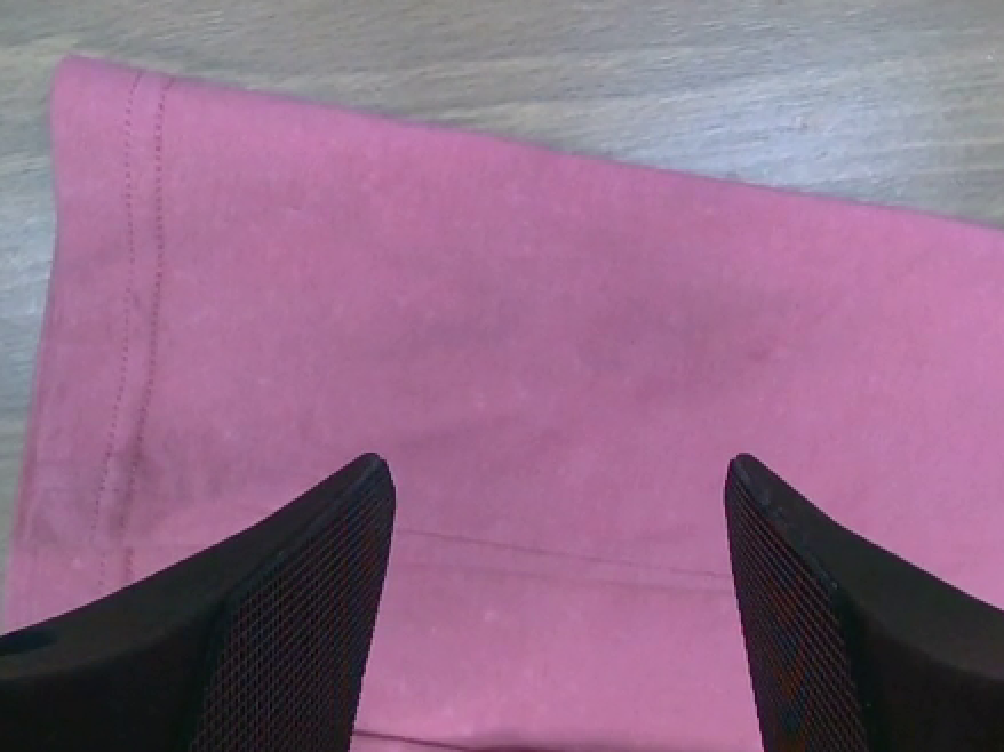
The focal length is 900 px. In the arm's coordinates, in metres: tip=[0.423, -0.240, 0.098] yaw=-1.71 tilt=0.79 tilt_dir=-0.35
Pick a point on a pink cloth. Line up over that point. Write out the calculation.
Pink cloth: at (298, 289)
Going straight down, the gripper lands at: (504, 406)
Offset right in the picture ≈ -0.048 m
Offset up in the picture ≈ 0.031 m
Picture right, in the arm's axes = (cos(yaw), sin(yaw)) = (cos(-1.71), sin(-1.71)) = (-0.139, -0.990)
Picture up, in the arm's axes = (-sin(yaw), cos(yaw)) = (0.990, -0.139)
Move = offset right × picture right + offset up × picture up = -0.048 × (-0.139, -0.990) + 0.031 × (0.990, -0.139) = (0.037, 0.043) m
New position = tip + move = (0.423, -0.240) + (0.037, 0.043) = (0.460, -0.197) m
Distance to move = √(0.037² + 0.043²) = 0.057 m
Lined up before moving (within 0.02 m)? 0.057 ≥ 0.02, so no
